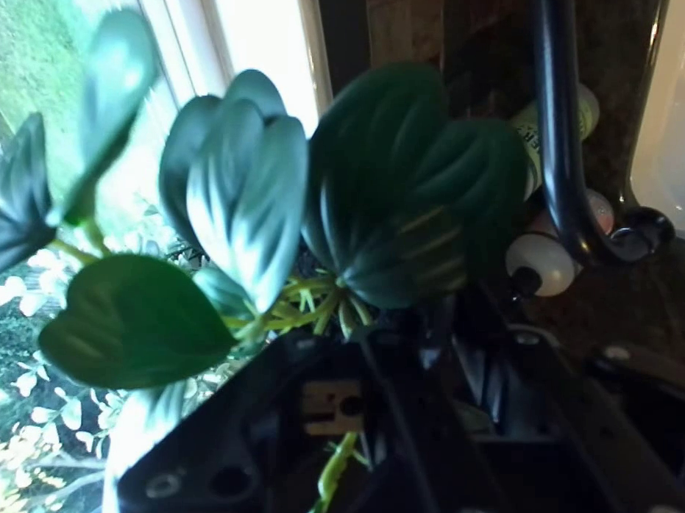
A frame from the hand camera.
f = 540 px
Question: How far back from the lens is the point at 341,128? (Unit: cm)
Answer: About 12.9 centimetres.

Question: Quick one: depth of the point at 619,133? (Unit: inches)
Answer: Somewhere near 21.3 inches.

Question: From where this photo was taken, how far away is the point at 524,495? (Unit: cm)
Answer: The point at 524,495 sits about 8.3 centimetres away.

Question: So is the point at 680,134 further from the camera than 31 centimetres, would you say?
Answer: yes

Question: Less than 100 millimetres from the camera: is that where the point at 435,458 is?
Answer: yes

